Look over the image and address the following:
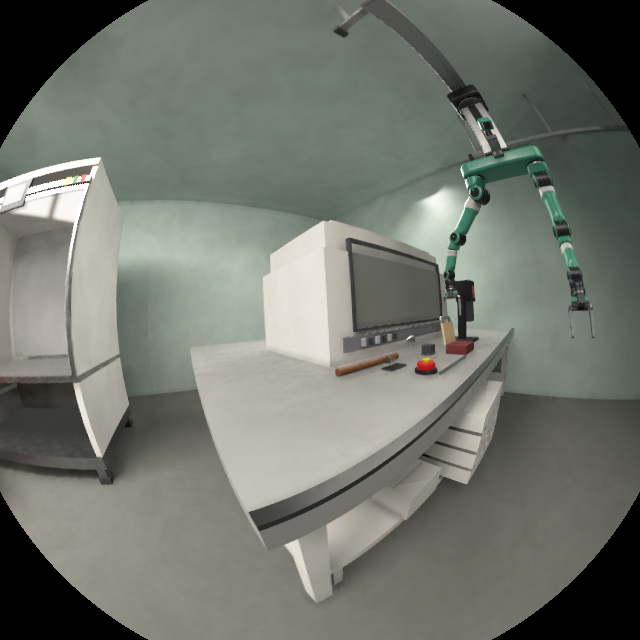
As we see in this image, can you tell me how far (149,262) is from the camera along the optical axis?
2455 millimetres

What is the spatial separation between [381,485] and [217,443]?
34.5cm

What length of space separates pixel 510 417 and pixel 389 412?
6.178 ft

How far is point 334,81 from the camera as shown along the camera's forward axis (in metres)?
1.048

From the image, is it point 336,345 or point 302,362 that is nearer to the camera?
point 336,345

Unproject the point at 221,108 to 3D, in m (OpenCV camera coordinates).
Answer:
(-0.912, -1.959, 1.195)

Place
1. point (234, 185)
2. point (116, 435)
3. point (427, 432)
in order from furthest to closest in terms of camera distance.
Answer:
point (234, 185)
point (116, 435)
point (427, 432)

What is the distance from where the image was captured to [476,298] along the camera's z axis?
218.2 cm

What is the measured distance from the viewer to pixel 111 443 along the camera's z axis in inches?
34.58

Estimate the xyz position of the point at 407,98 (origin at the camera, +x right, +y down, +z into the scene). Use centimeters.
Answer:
(81.1, -205.3, 115.8)

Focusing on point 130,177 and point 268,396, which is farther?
point 130,177

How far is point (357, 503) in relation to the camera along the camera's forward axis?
0.895 ft

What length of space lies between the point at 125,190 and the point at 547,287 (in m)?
5.483

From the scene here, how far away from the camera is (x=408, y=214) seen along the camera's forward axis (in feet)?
9.347

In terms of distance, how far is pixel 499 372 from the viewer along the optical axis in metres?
1.940

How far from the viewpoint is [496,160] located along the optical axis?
634 mm

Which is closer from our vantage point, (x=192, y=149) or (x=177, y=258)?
(x=192, y=149)

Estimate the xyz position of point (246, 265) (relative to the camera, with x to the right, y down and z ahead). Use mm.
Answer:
(-1204, -892, 3374)

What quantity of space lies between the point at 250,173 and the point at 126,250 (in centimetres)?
214.4

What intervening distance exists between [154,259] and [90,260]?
1.881 metres

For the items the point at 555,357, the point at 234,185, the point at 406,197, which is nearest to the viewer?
the point at 555,357

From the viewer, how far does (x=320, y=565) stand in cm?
30.5

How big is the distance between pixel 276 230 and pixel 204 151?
203.2 centimetres
